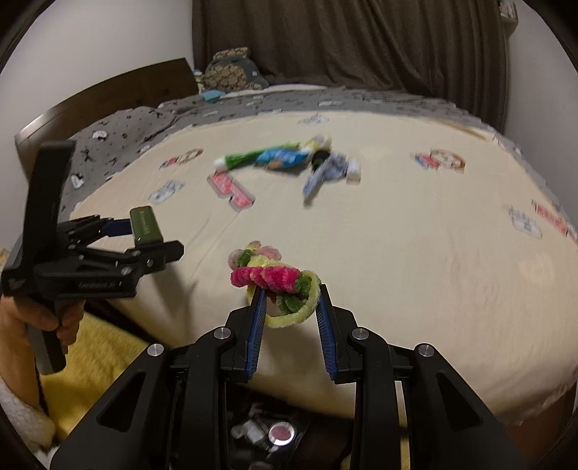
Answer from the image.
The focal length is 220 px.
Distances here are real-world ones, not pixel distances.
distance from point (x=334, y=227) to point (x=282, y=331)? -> My estimate is 122 millimeters.
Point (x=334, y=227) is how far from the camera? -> Approximately 232 millimeters.
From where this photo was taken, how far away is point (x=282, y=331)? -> About 161 millimeters from the camera.
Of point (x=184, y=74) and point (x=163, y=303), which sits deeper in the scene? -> Point (x=184, y=74) is deeper.
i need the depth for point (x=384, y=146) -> I'd estimate 377 millimeters.
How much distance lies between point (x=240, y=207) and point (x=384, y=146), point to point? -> It comes to 298 millimeters.
